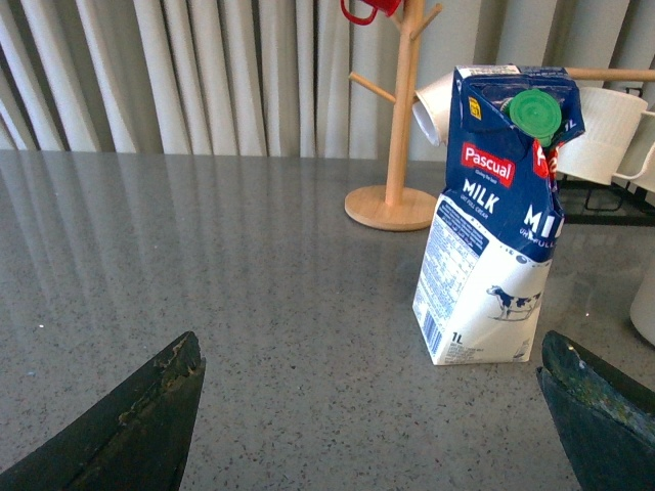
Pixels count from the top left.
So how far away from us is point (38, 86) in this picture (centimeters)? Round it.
Approximately 70 cm.

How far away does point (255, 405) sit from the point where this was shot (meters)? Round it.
I'd estimate 0.27 m.

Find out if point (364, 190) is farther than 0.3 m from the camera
Yep.

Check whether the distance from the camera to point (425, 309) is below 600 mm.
Yep.

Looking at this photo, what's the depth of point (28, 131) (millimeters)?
Around 742 mm.

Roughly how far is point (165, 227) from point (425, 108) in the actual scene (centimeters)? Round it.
It comes to 34 cm.

